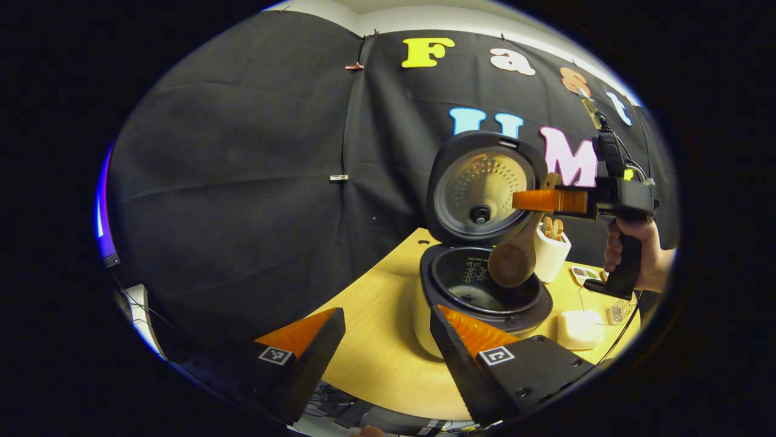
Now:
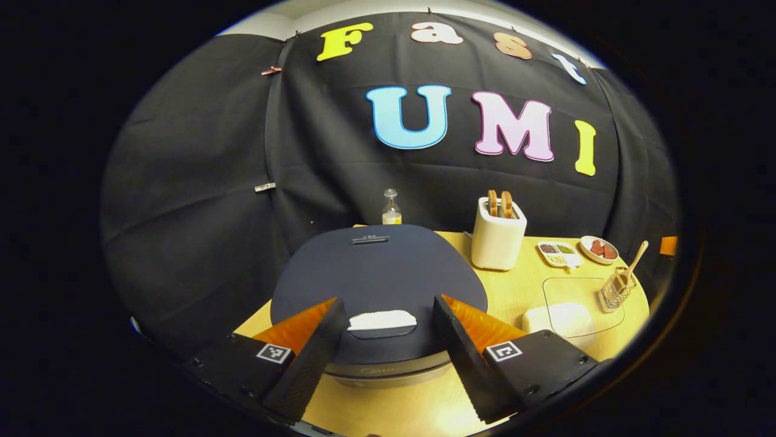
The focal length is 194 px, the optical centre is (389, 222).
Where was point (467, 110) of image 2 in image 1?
[534, 142]
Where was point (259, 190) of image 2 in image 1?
[333, 179]
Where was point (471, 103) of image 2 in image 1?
[538, 136]
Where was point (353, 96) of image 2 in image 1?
[436, 109]
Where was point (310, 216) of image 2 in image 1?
[373, 213]
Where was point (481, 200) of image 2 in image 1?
[539, 223]
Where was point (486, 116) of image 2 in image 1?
[549, 150]
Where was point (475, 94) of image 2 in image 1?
[542, 129]
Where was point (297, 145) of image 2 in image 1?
[376, 145]
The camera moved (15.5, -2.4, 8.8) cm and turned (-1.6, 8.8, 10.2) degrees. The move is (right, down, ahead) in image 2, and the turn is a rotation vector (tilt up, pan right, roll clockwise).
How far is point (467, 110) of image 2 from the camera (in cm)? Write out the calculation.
In image 1: (534, 142)
Lens distortion: too large to triangulate
Depth by eye: about 58.0 cm
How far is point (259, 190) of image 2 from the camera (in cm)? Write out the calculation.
In image 1: (333, 179)
Lens distortion: too large to triangulate
Depth by eye: about 74.6 cm
